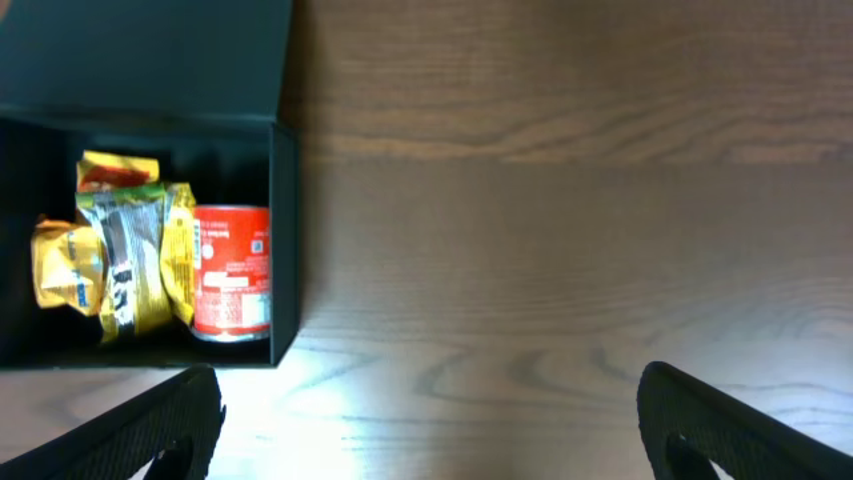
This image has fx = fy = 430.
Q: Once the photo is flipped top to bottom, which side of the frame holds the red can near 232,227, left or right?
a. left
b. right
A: a
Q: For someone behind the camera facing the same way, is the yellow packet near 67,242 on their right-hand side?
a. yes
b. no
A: b
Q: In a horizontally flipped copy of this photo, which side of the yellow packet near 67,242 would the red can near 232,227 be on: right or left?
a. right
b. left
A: b
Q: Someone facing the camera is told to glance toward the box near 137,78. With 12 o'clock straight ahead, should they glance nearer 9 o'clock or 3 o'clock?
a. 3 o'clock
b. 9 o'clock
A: a
